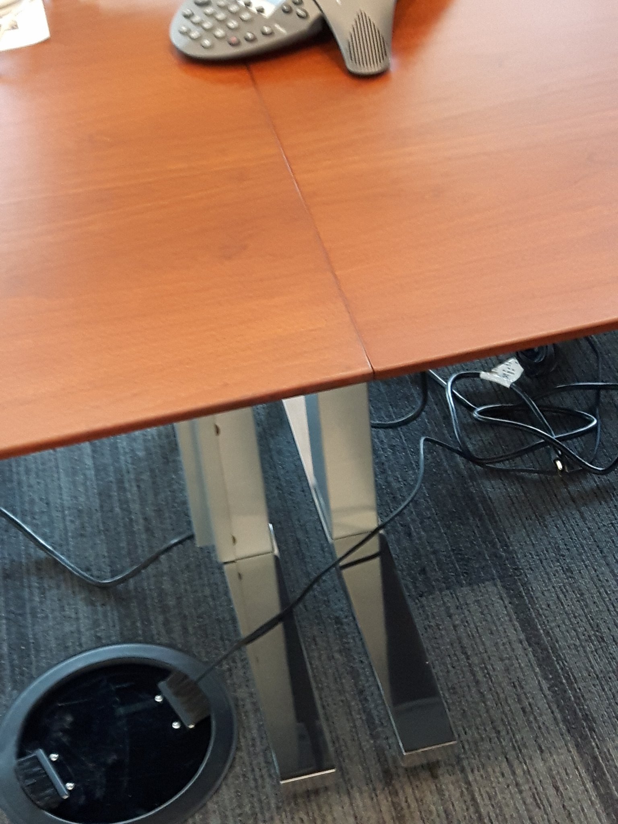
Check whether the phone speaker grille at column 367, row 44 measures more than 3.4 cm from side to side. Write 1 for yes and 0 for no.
1
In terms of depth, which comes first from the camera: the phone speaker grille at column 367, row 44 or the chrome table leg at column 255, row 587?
That's the phone speaker grille.
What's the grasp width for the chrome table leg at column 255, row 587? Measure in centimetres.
Approximately 7 cm.
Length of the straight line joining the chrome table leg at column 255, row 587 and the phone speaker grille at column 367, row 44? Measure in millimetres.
Close to 780 mm.
